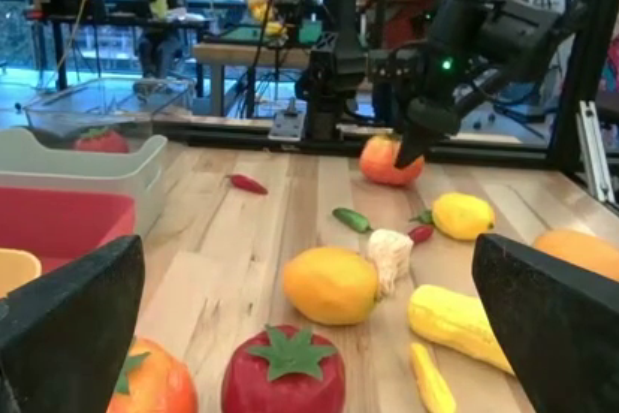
Moving straight along its axis, the tool tip reaches the level of the tomato at (x=281, y=404) after 83 mm.
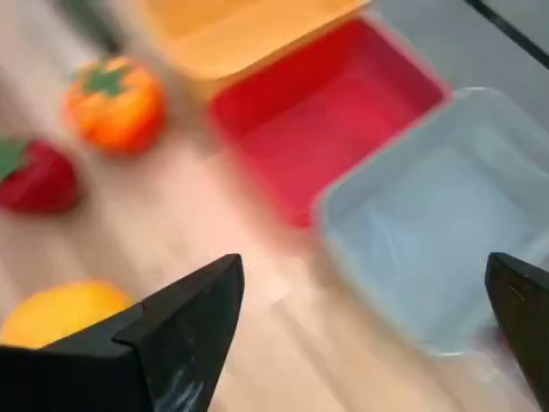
Moving straight along its axis, the tool tip reaches the level of the yellow lemon at (x=70, y=307) after 110 mm.
